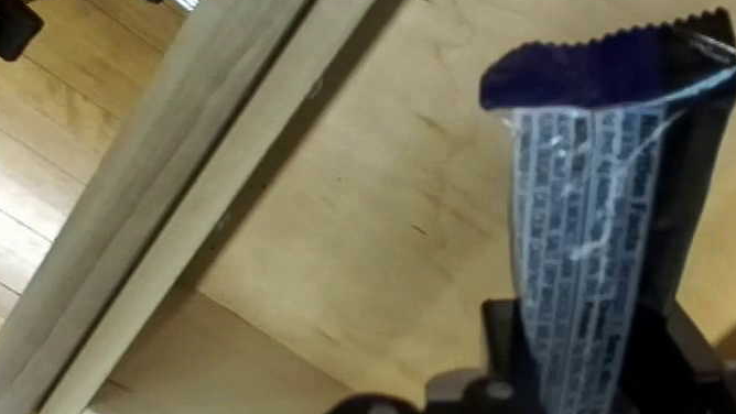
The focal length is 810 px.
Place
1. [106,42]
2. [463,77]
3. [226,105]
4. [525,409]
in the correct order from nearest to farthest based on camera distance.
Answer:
1. [525,409]
2. [226,105]
3. [463,77]
4. [106,42]

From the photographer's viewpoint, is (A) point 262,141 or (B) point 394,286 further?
(B) point 394,286

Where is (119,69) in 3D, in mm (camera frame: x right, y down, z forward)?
(-344, -189, 1180)

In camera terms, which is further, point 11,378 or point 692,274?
point 692,274

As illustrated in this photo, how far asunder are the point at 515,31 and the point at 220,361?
0.595 ft

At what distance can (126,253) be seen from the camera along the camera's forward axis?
9.15 inches

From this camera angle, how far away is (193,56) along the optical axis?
206 millimetres

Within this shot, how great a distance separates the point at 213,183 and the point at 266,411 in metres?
0.143

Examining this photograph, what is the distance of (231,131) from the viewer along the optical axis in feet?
0.718

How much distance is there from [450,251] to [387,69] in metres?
0.081

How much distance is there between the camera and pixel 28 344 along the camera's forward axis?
246 mm

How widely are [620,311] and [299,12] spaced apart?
0.107 meters

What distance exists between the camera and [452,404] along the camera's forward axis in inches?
5.06

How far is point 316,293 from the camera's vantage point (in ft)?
1.191

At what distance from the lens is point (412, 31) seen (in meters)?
0.307

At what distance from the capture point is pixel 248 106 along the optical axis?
0.215 meters

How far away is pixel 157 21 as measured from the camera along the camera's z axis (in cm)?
113.9

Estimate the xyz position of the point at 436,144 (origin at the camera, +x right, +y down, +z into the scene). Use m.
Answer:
(0.028, -0.025, 0.324)

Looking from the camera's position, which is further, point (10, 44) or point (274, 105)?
point (10, 44)

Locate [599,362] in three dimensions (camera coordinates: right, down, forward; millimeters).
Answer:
(44, 30, 150)

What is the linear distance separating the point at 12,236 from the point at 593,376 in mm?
1331

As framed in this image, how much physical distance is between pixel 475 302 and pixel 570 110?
0.235 metres

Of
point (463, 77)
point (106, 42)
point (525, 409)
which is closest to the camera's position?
point (525, 409)
